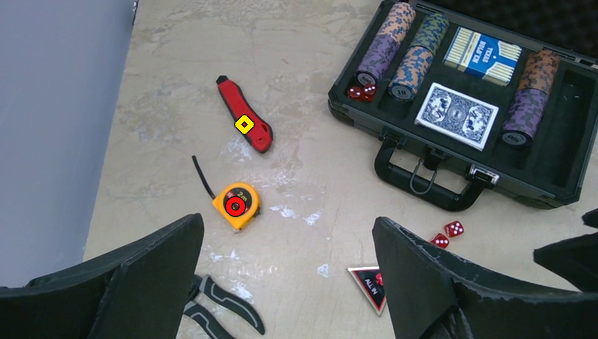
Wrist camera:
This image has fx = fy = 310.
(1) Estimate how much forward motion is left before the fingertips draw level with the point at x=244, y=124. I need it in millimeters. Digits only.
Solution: 275
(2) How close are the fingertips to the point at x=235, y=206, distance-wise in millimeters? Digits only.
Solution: 281
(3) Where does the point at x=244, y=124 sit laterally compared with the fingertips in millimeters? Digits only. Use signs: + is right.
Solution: -80
